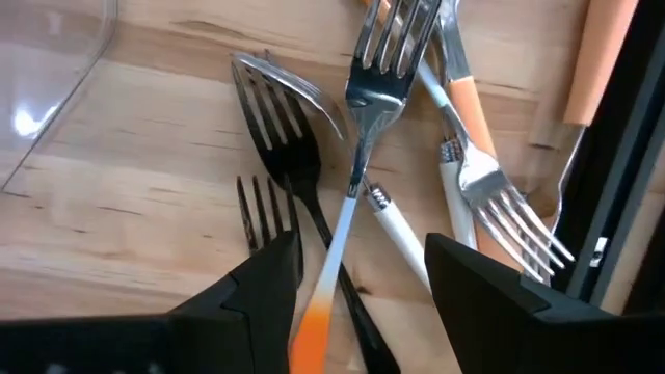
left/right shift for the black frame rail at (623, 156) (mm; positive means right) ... 111
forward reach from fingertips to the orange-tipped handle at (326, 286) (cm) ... 4
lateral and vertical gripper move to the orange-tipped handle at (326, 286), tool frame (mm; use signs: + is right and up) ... -16, -44
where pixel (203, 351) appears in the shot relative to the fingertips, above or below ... below
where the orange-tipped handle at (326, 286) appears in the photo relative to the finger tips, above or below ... below
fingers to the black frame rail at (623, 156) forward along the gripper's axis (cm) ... 4
